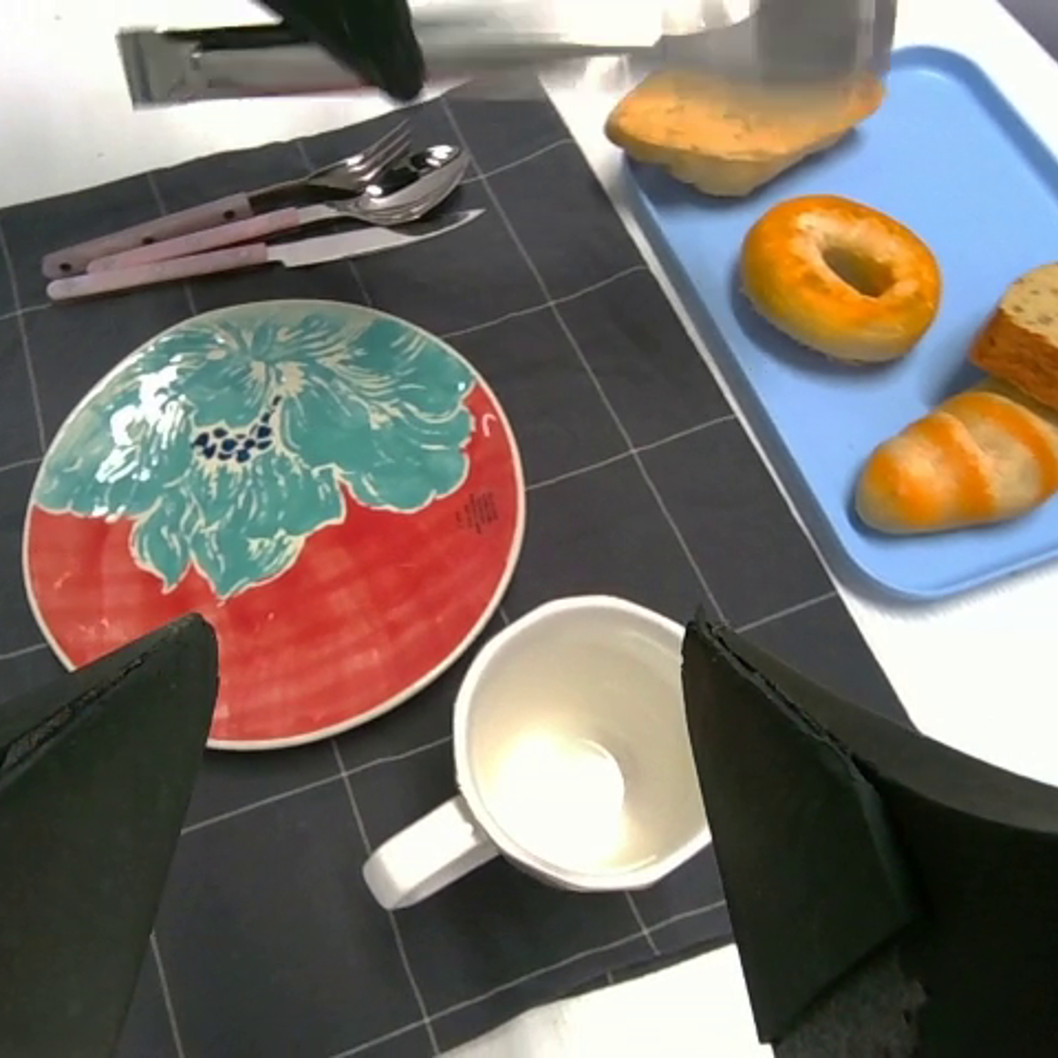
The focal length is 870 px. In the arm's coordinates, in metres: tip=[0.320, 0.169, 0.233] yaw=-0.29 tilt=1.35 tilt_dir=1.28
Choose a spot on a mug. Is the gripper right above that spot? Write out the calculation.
Mug: at (578, 761)
Spot straight below the gripper: (463, 764)
Error right in the picture ≈ 0.041 m
Error up in the picture ≈ 0.021 m
Picture right, in the arm's axes = (cos(yaw), sin(yaw)) = (cos(-0.29), sin(-0.29)) = (0.958, -0.286)
Picture up, in the arm's axes = (-sin(yaw), cos(yaw)) = (0.286, 0.958)
Move = error right · picture right + error up · picture up = 0.041 · (0.958, -0.286) + 0.021 · (0.286, 0.958) = (0.045, 0.008) m
Target = tip + move = (0.320, 0.169) + (0.045, 0.008) = (0.365, 0.177) m
Distance to move = √(0.045² + 0.008²) = 0.046 m
Lined up (within 0.02 m)? 0.046 ≥ 0.02, so no
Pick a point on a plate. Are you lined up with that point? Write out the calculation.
Plate: at (276, 474)
Spot straight below the gripper: (463, 764)
Error right in the picture ≈ -0.093 m
Error up in the picture ≈ 0.153 m
Picture right, in the arm's axes = (cos(yaw), sin(yaw)) = (cos(-0.29), sin(-0.29)) = (0.958, -0.286)
Picture up, in the arm's axes = (-sin(yaw), cos(yaw)) = (0.286, 0.958)
Move = error right · picture right + error up · picture up = -0.093 · (0.958, -0.286) + 0.153 · (0.286, 0.958) = (-0.045, 0.173) m
Target = tip + move = (0.320, 0.169) + (-0.045, 0.173) = (0.275, 0.342) m
Distance to move = √((-0.045)² + 0.173²) = 0.179 m
Lined up (within 0.02 m)? 0.179 ≥ 0.02, so no
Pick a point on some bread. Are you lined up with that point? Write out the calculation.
Bread: at (970, 459)
Spot straight below the gripper: (463, 764)
Error right in the picture ≈ 0.213 m
Error up in the picture ≈ 0.146 m
Picture right, in the arm's axes = (cos(yaw), sin(yaw)) = (cos(-0.29), sin(-0.29)) = (0.958, -0.286)
Picture up, in the arm's axes = (-sin(yaw), cos(yaw)) = (0.286, 0.958)
Move = error right · picture right + error up · picture up = 0.213 · (0.958, -0.286) + 0.146 · (0.286, 0.958) = (0.246, 0.079) m
Target = tip + move = (0.320, 0.169) + (0.246, 0.079) = (0.566, 0.248) m
Distance to move = √(0.246² + 0.079²) = 0.258 m
Lined up (within 0.02 m)? 0.258 ≥ 0.02, so no
